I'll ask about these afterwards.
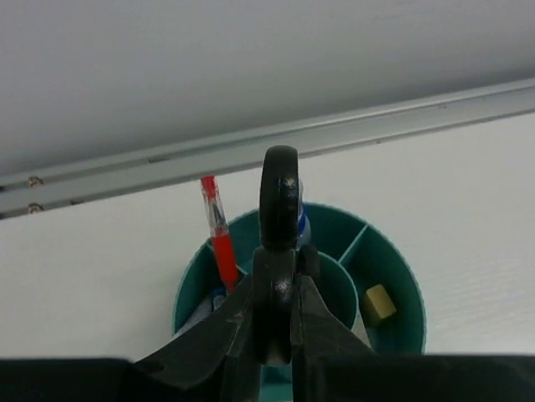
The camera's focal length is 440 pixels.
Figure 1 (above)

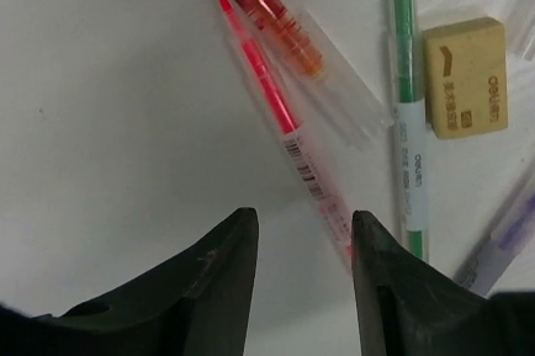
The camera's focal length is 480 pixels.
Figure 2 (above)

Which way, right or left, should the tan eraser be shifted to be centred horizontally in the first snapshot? Left
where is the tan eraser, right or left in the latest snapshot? Right
